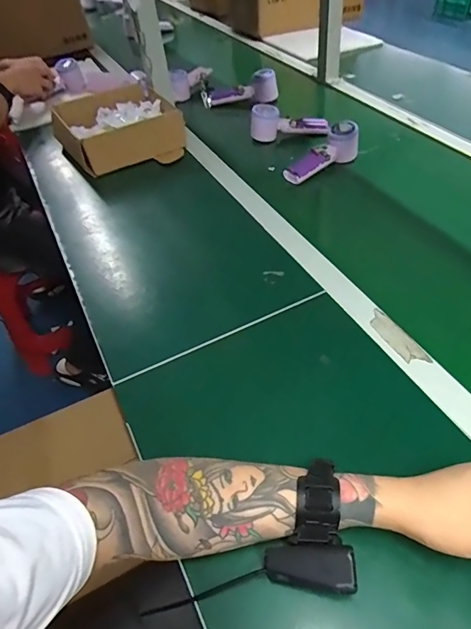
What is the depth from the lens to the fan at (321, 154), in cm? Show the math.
Edges: (290, 184), (356, 123)
True size across the view ≈ 16.6 cm
Size in pixels = √((356 − 290)² + (184 − 123)²) = 90 px
Focal length ≈ 420 px
Distance from the camera = focal length × true size / size in pixels = 420 × 16.6 / 90 = 77.5 cm
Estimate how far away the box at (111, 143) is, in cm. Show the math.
Edges: (56, 138), (182, 113)
True size across the view ≈ 26.3 cm
Size in pixels = √((182 − 56)² + (138 − 113)²) = 128 px
Distance from the camera = focal length × true size / size in pixels = 420 × 26.3 / 128 = 86.3 cm
